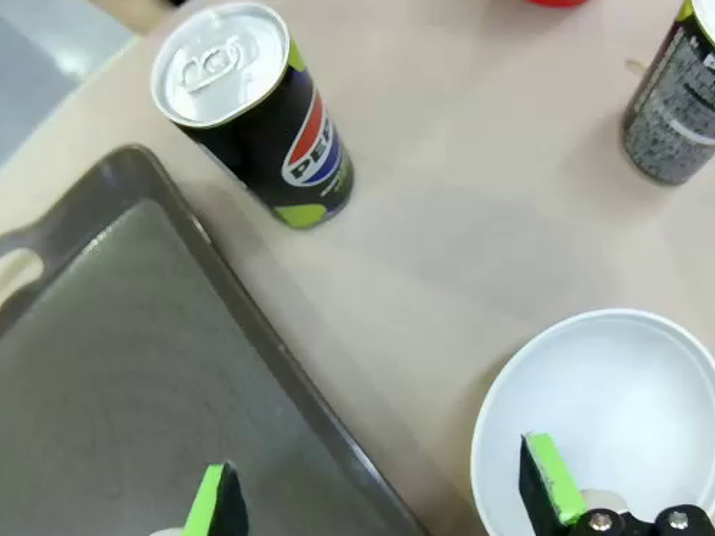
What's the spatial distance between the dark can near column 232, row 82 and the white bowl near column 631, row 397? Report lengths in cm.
~22.7 centimetres
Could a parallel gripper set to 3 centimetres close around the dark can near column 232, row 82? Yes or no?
no
